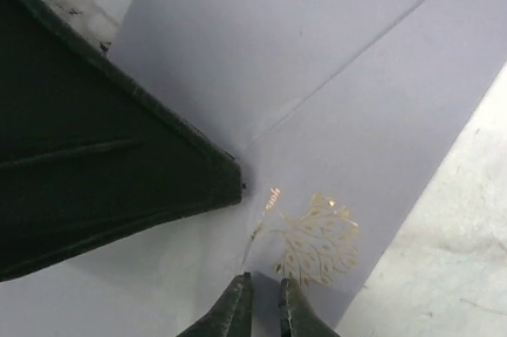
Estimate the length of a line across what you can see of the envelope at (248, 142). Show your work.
Actual size ≈ 10.9 cm
Edge pixels: (110, 55), (393, 233)
Apparent size = √((393 − 110)² + (233 − 55)²) = 334 px
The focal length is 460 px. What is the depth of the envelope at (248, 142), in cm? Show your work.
Depth = focal length × actual size ÷ apparent size = 460 × 10.9 ÷ 334 = 15.0 cm
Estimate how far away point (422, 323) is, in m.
0.151
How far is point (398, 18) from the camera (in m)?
0.140
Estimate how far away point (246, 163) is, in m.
0.149
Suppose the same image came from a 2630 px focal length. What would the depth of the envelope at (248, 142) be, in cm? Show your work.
Depth = focal length × actual size ÷ apparent size = 2630 × 10.9 ÷ 334 = 85.8 cm
